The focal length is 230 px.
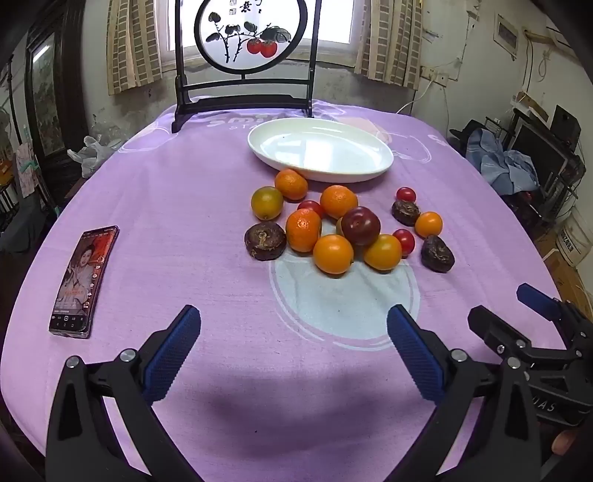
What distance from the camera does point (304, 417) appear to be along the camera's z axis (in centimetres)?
13.2

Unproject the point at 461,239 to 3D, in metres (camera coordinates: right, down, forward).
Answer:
(0.247, -0.007, 0.267)

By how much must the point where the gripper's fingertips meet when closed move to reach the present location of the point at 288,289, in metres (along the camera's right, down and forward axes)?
(-0.004, 0.007, 0.077)

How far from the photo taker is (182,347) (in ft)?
0.281

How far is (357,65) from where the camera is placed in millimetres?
788

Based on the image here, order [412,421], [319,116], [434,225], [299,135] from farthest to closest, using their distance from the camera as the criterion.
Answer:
[319,116], [299,135], [434,225], [412,421]

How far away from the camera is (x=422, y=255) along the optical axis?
0.765 ft

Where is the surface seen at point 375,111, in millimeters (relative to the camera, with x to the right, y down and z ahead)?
(257, -414, 594)

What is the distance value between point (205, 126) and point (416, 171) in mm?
478

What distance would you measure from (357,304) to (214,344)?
0.429 ft

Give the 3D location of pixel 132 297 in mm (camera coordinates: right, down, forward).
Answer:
(-162, 54, 183)

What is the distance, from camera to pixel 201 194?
0.292 meters

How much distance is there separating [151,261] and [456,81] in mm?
1618

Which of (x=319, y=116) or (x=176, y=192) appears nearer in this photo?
(x=176, y=192)

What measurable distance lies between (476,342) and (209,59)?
2.485 ft

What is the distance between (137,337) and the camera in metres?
0.158

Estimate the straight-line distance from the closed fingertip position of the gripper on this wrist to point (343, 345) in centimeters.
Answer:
7.7

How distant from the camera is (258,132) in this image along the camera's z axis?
38.5 centimetres

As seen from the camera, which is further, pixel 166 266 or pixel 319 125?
pixel 319 125

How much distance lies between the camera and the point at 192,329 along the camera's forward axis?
9.8cm

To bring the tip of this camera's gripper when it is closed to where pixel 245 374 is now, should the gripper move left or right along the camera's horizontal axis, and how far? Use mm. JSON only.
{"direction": "left", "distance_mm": 37}

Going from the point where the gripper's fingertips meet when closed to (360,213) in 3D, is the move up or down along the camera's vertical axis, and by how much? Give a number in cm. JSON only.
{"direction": "up", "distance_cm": 6.3}

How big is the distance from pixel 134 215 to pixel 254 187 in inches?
7.00

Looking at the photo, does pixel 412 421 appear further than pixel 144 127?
No

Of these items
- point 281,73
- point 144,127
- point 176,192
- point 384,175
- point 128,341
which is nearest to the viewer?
point 128,341

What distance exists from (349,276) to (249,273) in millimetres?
99

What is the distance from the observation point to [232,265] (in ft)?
0.725
